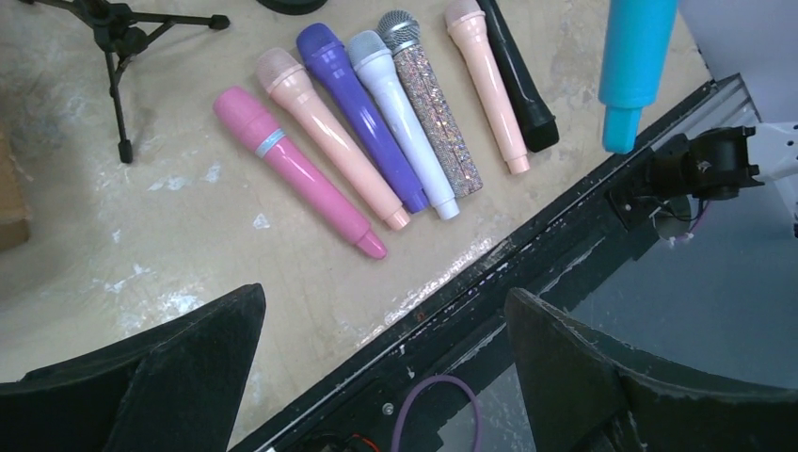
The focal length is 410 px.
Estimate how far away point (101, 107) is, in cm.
39.5
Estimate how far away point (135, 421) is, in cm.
7.6
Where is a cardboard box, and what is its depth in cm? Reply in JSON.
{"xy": [9, 240], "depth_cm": 34.7}
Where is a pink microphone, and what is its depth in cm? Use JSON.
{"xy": [239, 110], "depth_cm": 39.6}
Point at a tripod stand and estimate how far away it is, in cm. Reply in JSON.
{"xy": [123, 40], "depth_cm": 34.1}
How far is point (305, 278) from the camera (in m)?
0.45
